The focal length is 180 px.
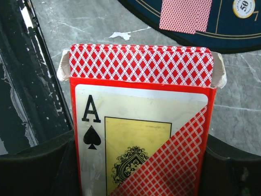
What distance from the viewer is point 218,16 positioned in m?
0.288

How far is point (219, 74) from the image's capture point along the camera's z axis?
7.0cm

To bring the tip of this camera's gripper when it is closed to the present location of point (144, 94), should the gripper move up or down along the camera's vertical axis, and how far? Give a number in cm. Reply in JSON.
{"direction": "up", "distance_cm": 1.9}

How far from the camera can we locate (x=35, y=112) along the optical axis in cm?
32.2

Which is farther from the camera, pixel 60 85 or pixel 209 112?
pixel 60 85

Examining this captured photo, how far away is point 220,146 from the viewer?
7.9cm

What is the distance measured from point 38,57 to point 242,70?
0.362 m

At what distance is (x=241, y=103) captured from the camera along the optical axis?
32.6 cm

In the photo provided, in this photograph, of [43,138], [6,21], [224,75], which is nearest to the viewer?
[224,75]

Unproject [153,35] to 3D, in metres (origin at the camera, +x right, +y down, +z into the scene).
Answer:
(0.040, -0.106, 0.298)

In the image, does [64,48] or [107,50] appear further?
[64,48]

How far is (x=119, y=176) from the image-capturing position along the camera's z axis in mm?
90

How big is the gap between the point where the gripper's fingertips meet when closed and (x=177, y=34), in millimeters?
204

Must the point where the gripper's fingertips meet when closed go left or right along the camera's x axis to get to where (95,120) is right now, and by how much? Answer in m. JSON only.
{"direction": "left", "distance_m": 0.024}

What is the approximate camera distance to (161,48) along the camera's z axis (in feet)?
0.237

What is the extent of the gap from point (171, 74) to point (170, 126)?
2.3cm

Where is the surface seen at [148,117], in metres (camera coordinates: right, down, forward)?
(0.008, 0.008, 0.079)

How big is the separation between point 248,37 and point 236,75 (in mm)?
71

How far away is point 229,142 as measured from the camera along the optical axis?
0.343 m

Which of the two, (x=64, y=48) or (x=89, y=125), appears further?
(x=64, y=48)

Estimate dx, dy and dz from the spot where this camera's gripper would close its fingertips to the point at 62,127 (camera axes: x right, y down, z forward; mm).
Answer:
(-130, 34, 180)

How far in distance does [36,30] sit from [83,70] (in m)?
0.269

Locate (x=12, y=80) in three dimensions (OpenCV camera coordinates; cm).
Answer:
(-19.4, -2.9, 30.9)

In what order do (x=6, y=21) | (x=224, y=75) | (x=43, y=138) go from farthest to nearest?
(x=43, y=138), (x=6, y=21), (x=224, y=75)

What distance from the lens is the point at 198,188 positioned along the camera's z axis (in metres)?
0.082

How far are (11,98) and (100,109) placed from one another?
11.51 inches

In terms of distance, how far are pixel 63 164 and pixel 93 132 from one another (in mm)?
18
